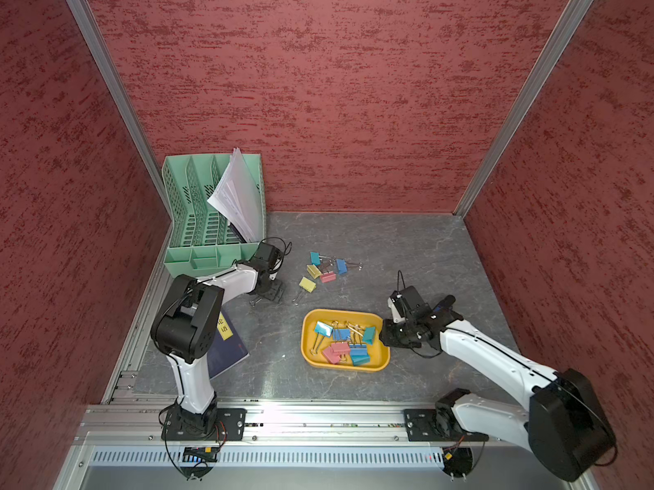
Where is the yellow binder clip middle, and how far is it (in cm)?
(306, 284), 100.5 cm
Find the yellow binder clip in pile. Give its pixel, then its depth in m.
(312, 270), 1.034 m
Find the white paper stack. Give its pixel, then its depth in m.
(238, 197), 0.961 m
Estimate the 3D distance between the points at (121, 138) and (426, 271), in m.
1.095
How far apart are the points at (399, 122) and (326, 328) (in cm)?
69.1
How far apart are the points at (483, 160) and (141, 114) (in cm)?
116.7
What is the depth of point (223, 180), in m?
0.925
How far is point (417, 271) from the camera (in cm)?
106.0
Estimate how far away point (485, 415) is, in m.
0.562
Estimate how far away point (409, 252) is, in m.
1.121
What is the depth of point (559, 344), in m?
0.784
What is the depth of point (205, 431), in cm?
67.2
